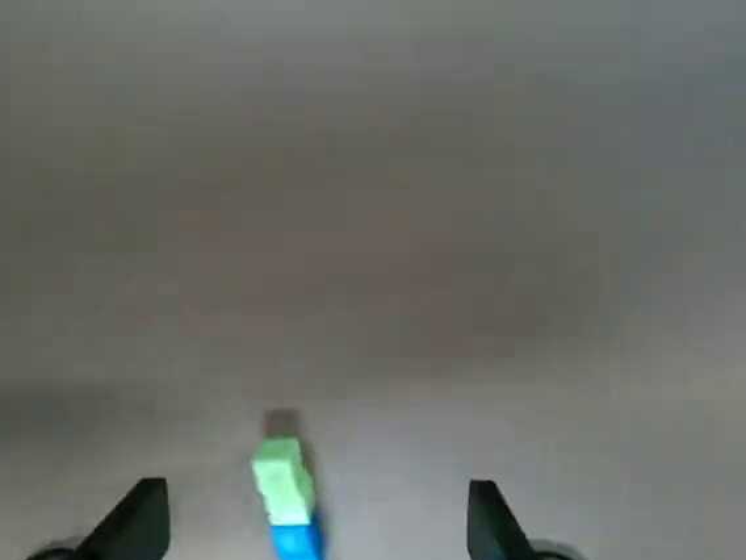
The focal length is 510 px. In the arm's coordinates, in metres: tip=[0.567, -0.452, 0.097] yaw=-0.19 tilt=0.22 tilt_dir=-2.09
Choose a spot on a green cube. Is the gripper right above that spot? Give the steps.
Green cube: at (283, 471)
Going straight down, the gripper lands at: (350, 358)
Gap right in the picture ~ -0.032 m
Gap up in the picture ~ -0.054 m
Picture right, in the arm's axes = (cos(yaw), sin(yaw)) = (cos(-0.19), sin(-0.19)) = (0.982, -0.189)
Picture up, in the arm's axes = (-sin(yaw), cos(yaw)) = (0.189, 0.982)
Move = gap right * picture right + gap up * picture up = -0.032 * (0.982, -0.189) + (-0.054) * (0.189, 0.982) = (-0.042, -0.047) m
Target = tip + move = (0.567, -0.452) + (-0.042, -0.047) = (0.525, -0.499) m
Distance to move = sqrt((-0.042)**2 + (-0.047)**2) = 0.063 m
Lined up (within 0.02 m)? 0.063 >= 0.02, so no
